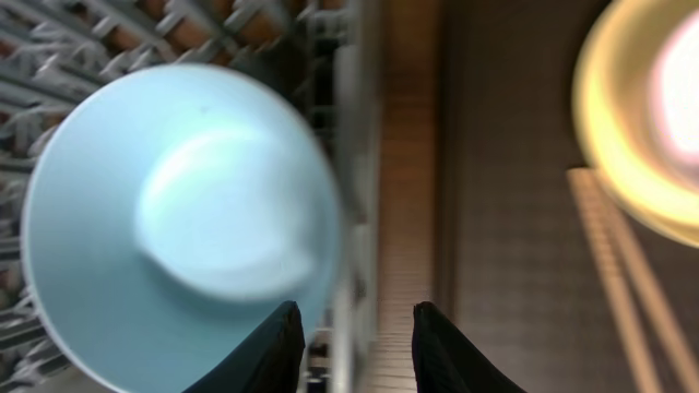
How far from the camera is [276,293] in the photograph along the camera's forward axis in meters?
0.167

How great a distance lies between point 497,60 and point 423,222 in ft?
0.404

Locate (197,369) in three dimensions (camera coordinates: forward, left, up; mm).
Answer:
(146, 64, -72)

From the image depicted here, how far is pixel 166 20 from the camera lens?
0.895 ft

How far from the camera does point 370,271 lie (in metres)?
0.242

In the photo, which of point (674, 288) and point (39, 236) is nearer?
point (39, 236)

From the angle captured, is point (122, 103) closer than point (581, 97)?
Yes

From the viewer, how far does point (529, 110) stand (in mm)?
239

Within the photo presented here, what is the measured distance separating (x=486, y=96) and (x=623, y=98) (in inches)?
3.28

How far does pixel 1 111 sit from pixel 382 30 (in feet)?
0.990

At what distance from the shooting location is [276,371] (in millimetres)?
76

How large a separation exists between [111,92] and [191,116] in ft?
0.099

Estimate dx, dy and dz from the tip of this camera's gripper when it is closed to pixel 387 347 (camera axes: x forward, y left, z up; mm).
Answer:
(149, -25, -70)

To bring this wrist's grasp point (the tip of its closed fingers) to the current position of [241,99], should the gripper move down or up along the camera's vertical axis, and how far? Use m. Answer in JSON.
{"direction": "up", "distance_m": 0.072}

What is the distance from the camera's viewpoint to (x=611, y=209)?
22.6 centimetres

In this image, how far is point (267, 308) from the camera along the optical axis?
16.7 cm

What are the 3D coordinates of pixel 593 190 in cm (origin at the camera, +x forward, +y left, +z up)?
(22.8, -15.7, 0.4)

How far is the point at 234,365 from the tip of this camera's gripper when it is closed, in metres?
0.039

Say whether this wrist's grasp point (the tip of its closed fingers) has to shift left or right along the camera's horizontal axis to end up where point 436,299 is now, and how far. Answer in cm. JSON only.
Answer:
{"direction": "right", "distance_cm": 5.8}

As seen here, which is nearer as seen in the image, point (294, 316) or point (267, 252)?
point (294, 316)

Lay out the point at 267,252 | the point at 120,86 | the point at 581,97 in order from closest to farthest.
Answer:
the point at 120,86 → the point at 267,252 → the point at 581,97

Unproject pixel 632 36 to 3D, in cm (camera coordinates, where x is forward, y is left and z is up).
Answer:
(22.3, -17.9, 10.2)

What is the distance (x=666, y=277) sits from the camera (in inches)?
8.79

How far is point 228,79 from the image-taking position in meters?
0.128

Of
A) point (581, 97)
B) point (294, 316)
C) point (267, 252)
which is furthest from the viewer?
point (581, 97)

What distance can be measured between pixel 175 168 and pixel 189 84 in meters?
0.052

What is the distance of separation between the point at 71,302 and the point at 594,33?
32.7 centimetres
